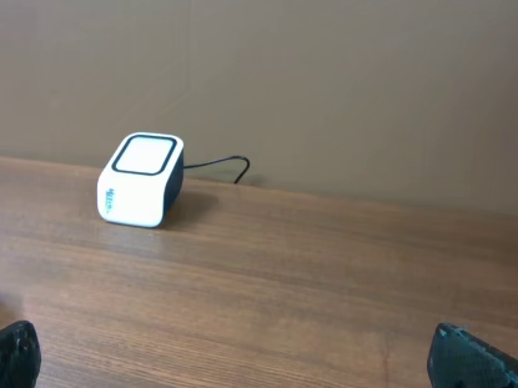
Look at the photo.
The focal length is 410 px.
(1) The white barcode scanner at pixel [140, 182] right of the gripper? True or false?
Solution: False
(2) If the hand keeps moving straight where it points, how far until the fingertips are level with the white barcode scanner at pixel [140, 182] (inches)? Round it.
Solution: Roughly 15 in.
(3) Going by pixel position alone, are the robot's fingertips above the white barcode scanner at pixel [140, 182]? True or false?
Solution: False.
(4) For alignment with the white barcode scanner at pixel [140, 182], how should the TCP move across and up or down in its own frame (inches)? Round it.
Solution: 5 in left, then 5 in down.
